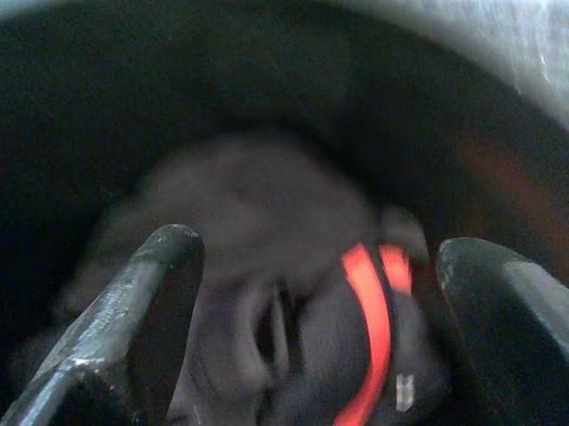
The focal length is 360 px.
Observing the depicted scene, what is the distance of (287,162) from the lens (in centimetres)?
24.5

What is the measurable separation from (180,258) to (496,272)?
2.73 inches

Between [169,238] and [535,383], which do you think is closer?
[535,383]

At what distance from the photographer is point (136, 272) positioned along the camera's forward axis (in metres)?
0.069

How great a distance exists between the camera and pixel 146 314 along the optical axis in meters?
0.064

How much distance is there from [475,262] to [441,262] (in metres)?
0.011

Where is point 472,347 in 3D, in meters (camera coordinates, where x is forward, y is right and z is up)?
(0.081, 0.041, -0.031)

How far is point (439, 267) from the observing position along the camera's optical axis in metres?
0.096

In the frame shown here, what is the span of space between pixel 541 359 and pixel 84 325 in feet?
0.260

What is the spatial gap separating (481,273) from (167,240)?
0.073 metres

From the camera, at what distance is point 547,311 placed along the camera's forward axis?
0.063 m

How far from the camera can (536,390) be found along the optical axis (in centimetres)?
6.4

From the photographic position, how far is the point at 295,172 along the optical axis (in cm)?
24.2

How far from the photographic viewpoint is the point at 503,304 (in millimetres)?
72

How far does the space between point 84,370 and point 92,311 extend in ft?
0.037

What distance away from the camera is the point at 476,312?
81 mm

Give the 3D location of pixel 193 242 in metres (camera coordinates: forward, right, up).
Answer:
(0.096, -0.026, -0.008)

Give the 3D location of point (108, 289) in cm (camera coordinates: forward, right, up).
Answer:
(6.7, -3.4, -1.4)

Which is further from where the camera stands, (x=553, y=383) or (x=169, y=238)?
(x=169, y=238)
